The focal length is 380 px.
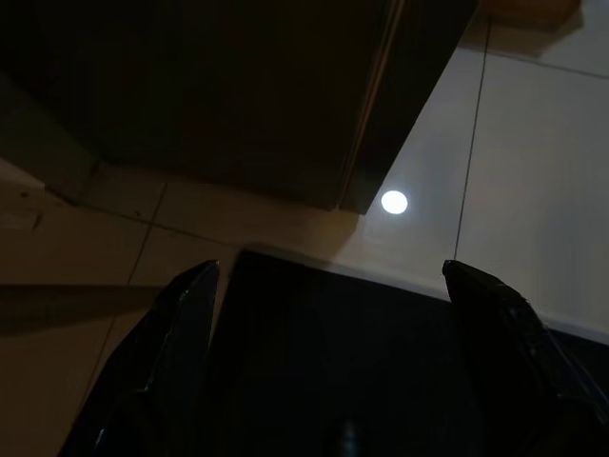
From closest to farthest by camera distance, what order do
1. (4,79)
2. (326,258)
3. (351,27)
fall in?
(351,27) → (4,79) → (326,258)

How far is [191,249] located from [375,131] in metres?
0.457

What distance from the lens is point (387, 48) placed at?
1.009ft

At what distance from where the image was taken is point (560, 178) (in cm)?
77.9

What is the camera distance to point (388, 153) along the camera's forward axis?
461 mm

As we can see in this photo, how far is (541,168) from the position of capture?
2.566ft

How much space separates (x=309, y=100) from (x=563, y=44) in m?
0.793

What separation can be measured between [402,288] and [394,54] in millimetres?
468

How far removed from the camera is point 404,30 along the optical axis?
28.8 cm

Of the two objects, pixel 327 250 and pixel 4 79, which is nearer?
pixel 4 79

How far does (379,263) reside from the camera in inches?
27.91

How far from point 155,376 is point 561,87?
1.021 m

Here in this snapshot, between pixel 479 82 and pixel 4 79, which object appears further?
pixel 479 82

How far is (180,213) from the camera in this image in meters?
0.761

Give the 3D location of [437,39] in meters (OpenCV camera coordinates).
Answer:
(0.100, -0.147, 0.290)

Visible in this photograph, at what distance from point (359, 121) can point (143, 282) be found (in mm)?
524

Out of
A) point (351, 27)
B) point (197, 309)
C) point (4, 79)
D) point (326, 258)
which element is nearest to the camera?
point (197, 309)

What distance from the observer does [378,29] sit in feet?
0.956

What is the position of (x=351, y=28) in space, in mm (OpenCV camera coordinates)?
(35, -159, 297)

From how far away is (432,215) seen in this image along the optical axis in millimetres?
738

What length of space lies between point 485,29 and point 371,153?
62.8 centimetres

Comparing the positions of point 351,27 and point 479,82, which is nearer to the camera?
point 351,27

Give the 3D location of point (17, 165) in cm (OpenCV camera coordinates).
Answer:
(-45.9, -10.3, 59.6)
